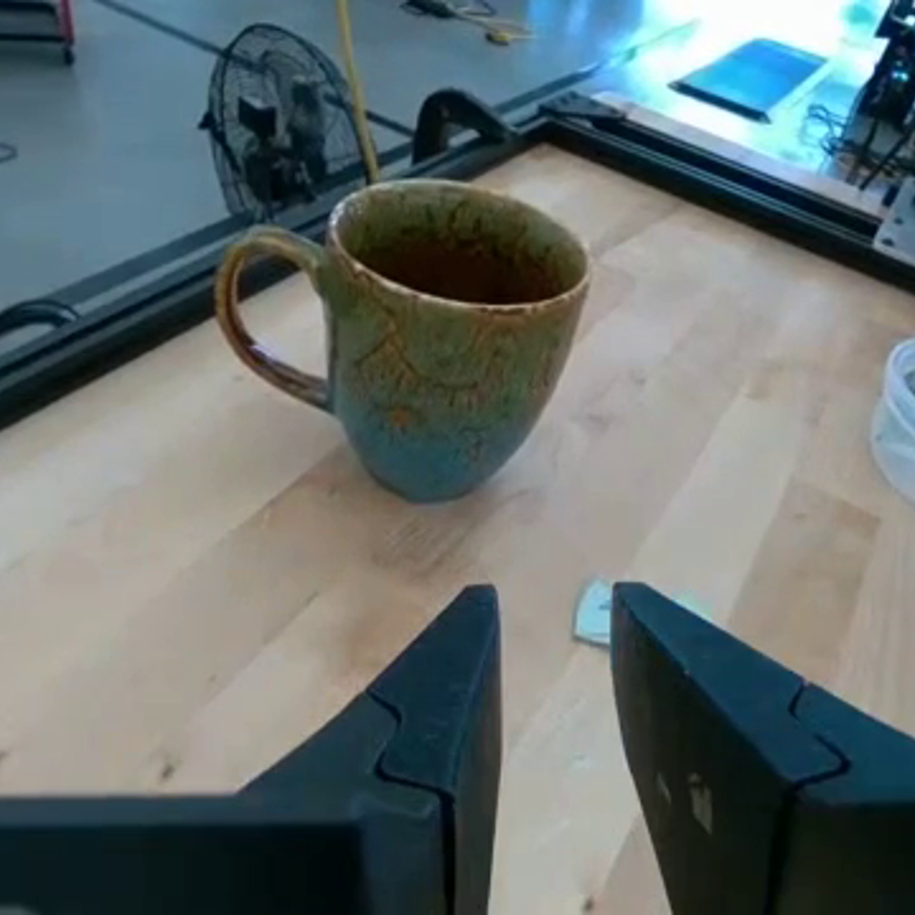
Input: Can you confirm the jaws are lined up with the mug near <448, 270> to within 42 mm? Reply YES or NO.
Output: YES
